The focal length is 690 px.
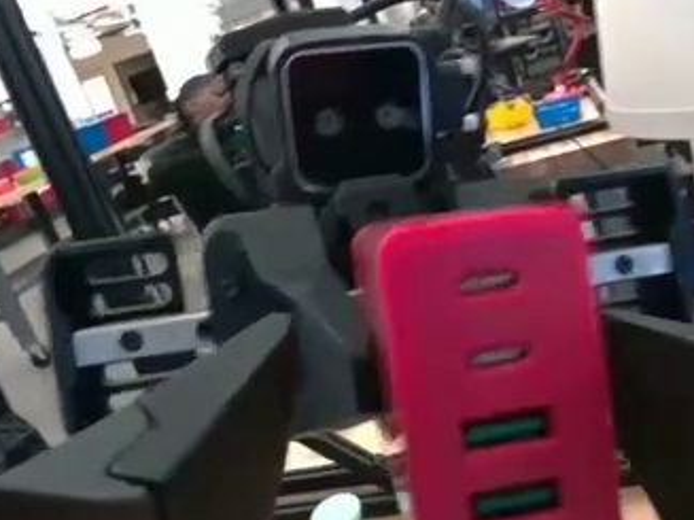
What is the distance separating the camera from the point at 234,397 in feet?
0.256

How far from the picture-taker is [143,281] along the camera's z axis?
19.6cm

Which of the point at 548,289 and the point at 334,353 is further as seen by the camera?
the point at 334,353

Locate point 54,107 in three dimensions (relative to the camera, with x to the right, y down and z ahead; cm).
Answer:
(-28.5, -15.0, 68.3)

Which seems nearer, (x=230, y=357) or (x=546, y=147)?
(x=230, y=357)

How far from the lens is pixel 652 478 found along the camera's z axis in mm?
89

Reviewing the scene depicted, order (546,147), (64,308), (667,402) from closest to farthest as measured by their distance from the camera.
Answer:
(667,402), (64,308), (546,147)

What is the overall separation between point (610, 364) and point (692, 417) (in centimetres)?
2.1

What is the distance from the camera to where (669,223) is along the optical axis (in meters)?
0.206

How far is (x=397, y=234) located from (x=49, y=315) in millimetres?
127

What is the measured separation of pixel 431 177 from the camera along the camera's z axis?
21.9 cm

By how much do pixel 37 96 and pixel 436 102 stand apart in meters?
0.574

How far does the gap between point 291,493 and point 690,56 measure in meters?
0.639

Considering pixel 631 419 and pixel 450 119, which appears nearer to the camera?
pixel 631 419

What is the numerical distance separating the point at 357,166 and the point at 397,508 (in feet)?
1.934

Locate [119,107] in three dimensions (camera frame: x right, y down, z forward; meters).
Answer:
(-1.730, -1.175, 5.337)

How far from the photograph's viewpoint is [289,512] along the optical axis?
2.555 feet

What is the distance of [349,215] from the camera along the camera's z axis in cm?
20.6

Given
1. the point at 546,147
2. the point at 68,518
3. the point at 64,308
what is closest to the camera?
the point at 68,518

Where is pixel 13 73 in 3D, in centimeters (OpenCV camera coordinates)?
(-31.5, -17.8, 66.4)

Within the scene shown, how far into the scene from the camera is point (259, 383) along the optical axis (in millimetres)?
87

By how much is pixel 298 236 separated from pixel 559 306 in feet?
0.310

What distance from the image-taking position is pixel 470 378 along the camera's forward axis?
0.294 feet
